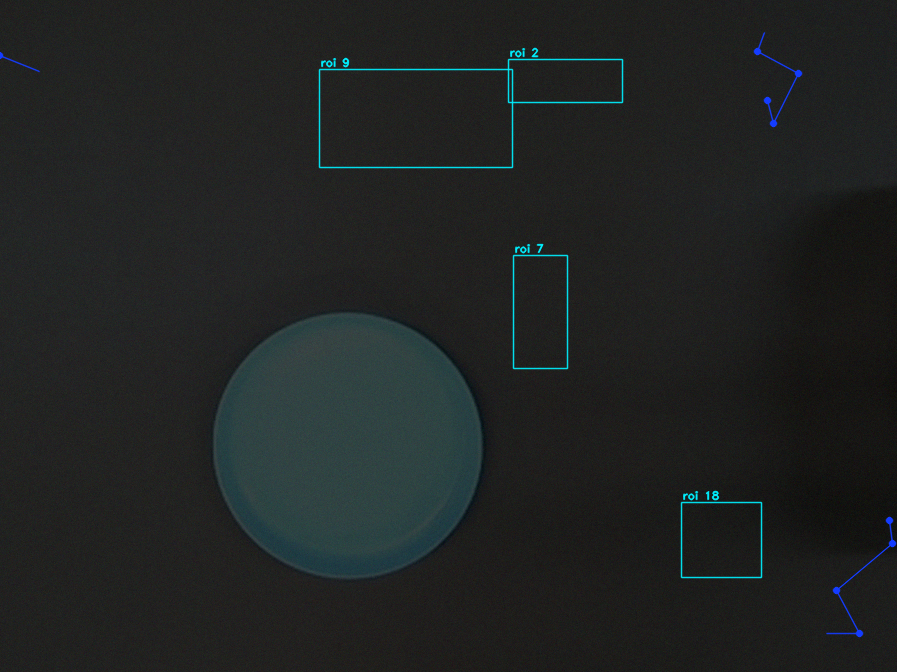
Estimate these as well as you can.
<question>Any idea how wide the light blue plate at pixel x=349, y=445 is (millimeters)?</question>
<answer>187 mm</answer>
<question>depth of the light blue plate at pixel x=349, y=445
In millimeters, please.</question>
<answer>617 mm</answer>
